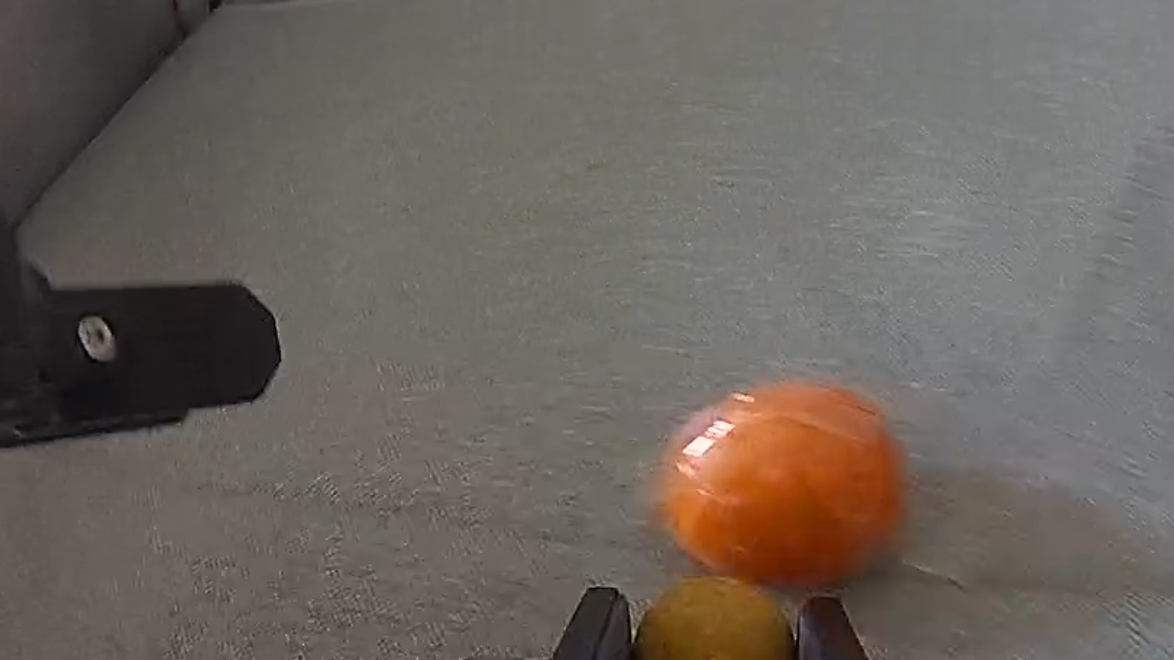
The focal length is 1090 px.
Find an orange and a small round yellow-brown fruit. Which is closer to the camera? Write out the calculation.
Orange: at (778, 482), depth ≈ 17.7 cm
Small round yellow-brown fruit: at (712, 639), depth ≈ 13.5 cm
Comparison: 13.5 < 17.7
Closer to the camera: small round yellow-brown fruit
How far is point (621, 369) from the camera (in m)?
0.230
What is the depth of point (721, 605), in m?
0.138
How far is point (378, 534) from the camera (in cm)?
21.6
